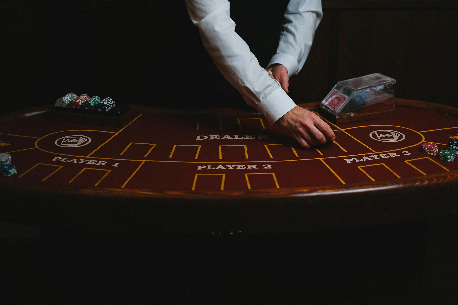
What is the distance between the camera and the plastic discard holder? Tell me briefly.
The estimated depth of the plastic discard holder from the camera is 1.63 m.
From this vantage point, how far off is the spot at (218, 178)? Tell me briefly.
The distance from the camera to the spot at (218, 178) is 1.27 m.
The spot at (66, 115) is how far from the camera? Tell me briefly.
The distance between the lens and the spot at (66, 115) is 1.64 m.
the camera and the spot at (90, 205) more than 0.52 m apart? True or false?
true
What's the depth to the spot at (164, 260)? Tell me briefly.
From where the picture was taken, the spot at (164, 260) is about 1.44 m away.
